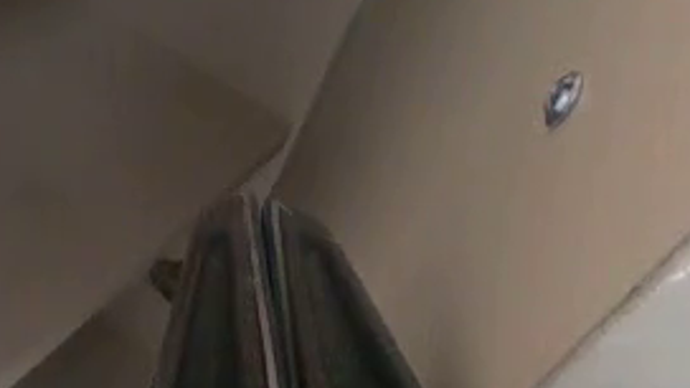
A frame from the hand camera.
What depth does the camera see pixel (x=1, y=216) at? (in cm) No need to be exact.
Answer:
39 centimeters.
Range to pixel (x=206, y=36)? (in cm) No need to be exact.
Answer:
52 centimeters.
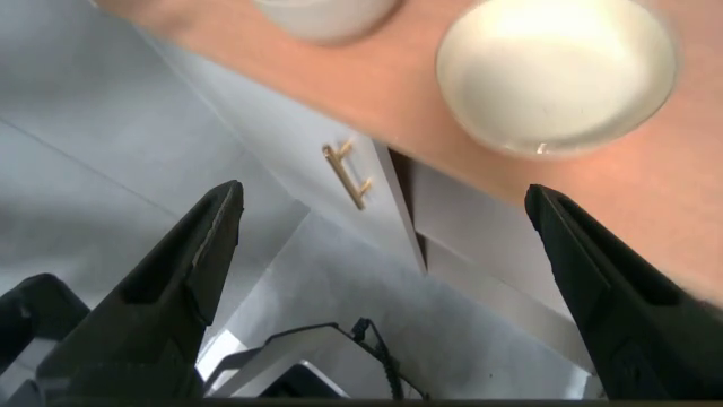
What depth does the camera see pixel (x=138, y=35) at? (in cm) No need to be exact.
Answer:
54 centimeters.
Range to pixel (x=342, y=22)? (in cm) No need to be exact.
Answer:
26 centimeters.
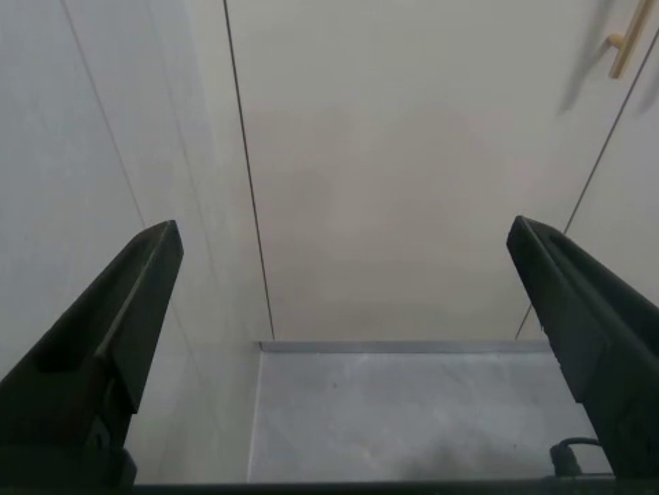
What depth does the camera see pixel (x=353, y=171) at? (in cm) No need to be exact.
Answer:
51 centimeters.
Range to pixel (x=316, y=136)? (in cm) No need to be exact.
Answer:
48 centimeters.
